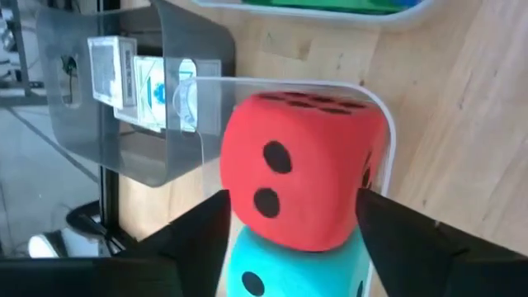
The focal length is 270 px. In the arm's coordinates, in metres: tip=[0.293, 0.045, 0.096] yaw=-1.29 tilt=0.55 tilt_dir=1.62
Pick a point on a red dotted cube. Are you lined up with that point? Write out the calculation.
Red dotted cube: at (306, 178)
Where the gripper would land: (311, 181)
Gap right in the image ≈ -0.002 m
Gap up in the image ≈ 0.001 m
Image right, in the arm's axes = (cos(yaw), sin(yaw)) = (cos(-1.29), sin(-1.29)) = (0.277, -0.961)
Image up, in the arm's axes = (-sin(yaw), cos(yaw)) = (0.961, 0.277)
Move = gap right × image right + gap up × image up = -0.002 × (0.277, -0.961) + 0.001 × (0.961, 0.277) = (0.000, 0.002) m
Goal = tip + move = (0.293, 0.045) + (0.000, 0.002) = (0.293, 0.047) m
Length of the move = √(0.000² + 0.002²) = 0.002 m
Lined up (within 0.02 m)? 0.002 < 0.02, so yes
